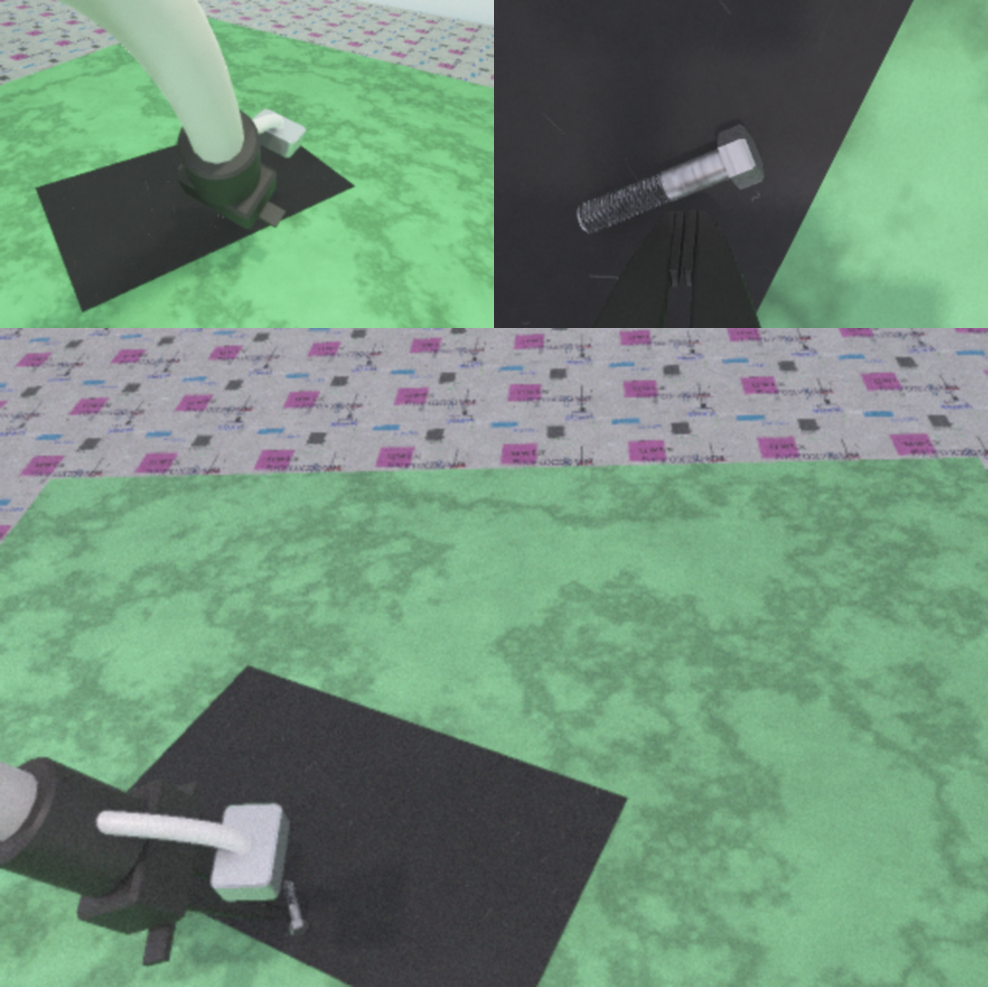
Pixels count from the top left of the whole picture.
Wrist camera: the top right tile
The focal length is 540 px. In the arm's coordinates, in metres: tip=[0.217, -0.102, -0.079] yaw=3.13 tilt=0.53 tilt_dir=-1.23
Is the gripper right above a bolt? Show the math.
Bolt: at (677, 181)
Spot straight below the gripper: (700, 210)
Gap right in the picture ≈ -0.002 m
Gap up in the picture ≈ 0.008 m
Picture right, in the arm's axes = (cos(yaw), sin(yaw)) = (cos(3.13), sin(3.13)) = (-1.000, 0.012)
Picture up, in the arm's axes = (-sin(yaw), cos(yaw)) = (-0.012, -1.000)
Move = gap right × picture right + gap up × picture up = -0.002 × (-1.000, 0.012) + 0.008 × (-0.012, -1.000) = (0.002, -0.008) m
New position = tip + move = (0.217, -0.102) + (0.002, -0.008) = (0.219, -0.110) m
Length of the move = √(0.002² + (-0.008)²) = 0.008 m
Lined up (within 0.02 m)? 0.008 < 0.02, so yes
